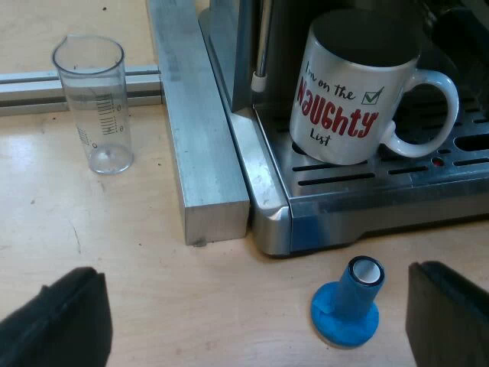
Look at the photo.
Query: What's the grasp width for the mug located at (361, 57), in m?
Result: 0.119 m.
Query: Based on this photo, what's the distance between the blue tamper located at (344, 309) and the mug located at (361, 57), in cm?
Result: 19.0 cm.
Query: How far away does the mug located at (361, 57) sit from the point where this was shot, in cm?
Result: 36.0 cm.
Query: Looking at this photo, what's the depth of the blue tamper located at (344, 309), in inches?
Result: 12.9 in.
